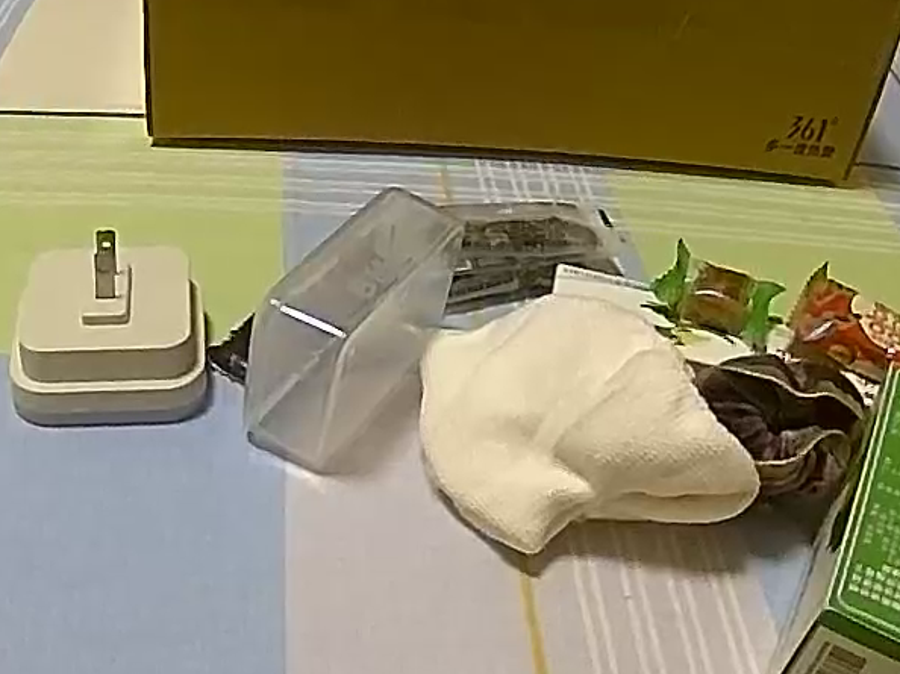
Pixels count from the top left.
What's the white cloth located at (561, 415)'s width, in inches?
3.4 in
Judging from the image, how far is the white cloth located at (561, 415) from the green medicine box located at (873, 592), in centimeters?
10.4 cm
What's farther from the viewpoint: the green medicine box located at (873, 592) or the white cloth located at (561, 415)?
The white cloth
